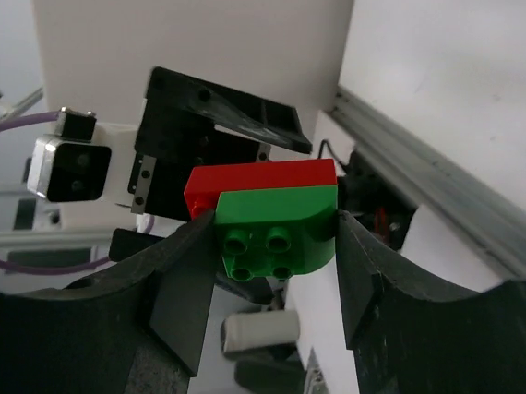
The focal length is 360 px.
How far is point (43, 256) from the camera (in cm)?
88.5
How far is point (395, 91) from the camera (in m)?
0.531
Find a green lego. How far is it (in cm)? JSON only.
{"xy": [276, 232], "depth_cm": 13.2}
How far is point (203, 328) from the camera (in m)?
0.113
